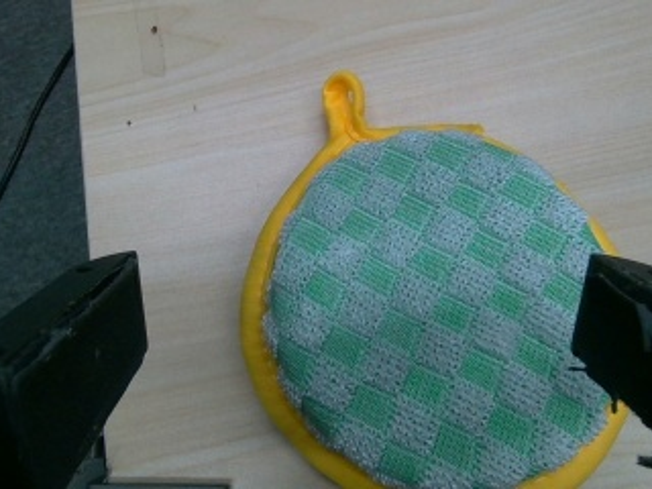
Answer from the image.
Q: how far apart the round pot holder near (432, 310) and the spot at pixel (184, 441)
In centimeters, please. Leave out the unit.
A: 9.1
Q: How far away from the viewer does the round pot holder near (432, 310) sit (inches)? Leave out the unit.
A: 4.9
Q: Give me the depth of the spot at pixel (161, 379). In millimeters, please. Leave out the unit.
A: 148
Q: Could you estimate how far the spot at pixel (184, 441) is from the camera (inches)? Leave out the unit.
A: 5.7
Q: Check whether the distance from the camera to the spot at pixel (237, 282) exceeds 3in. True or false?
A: true
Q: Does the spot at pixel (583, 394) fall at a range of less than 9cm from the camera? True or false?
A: false
